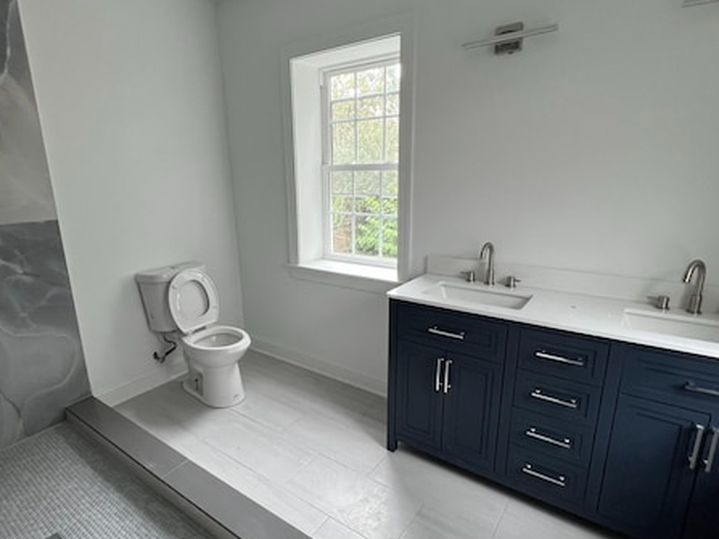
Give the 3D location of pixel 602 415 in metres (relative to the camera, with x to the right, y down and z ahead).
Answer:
(0.92, 0.56, 1.63)

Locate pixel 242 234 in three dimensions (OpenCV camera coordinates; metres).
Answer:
(-0.95, -0.28, 3.25)

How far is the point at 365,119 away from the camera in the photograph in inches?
110

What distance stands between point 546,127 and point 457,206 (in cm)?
54

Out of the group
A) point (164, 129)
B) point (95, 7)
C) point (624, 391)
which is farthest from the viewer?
point (164, 129)

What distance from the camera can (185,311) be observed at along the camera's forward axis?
273 cm

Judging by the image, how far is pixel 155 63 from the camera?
258cm

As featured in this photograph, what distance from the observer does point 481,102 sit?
83.0 inches

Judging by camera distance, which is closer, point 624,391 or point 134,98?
point 624,391

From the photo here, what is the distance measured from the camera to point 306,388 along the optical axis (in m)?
2.80

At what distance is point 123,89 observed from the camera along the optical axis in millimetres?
2434

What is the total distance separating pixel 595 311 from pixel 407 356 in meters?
0.84

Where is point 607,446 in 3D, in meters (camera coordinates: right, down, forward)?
(0.95, 0.69, 1.64)

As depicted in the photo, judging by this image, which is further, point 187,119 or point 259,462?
point 187,119

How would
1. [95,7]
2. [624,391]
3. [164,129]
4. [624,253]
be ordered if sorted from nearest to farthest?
[624,391], [624,253], [95,7], [164,129]

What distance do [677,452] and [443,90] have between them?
1848 millimetres

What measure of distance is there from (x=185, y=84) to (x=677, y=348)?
3028 mm

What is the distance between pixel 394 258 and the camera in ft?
9.38

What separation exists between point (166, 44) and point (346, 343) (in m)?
2.30

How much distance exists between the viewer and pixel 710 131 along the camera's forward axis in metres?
1.70

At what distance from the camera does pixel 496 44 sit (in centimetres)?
199

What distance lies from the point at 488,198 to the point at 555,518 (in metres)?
1.49

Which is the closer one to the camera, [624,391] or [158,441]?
[624,391]
